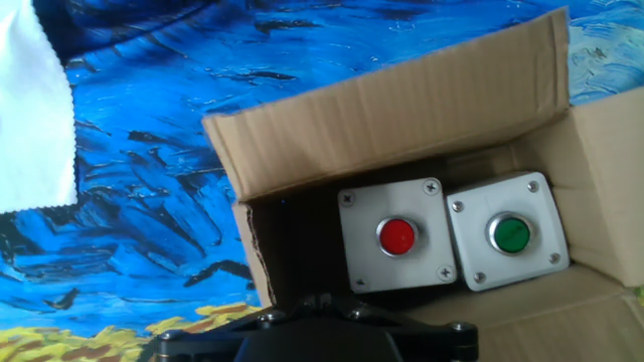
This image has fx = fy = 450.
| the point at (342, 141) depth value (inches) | 10 |
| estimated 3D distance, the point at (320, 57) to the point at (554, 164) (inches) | 9 |
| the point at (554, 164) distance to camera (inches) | 12 |
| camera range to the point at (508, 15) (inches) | 16 |
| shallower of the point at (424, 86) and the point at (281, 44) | point at (424, 86) |
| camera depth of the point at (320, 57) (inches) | 17 |
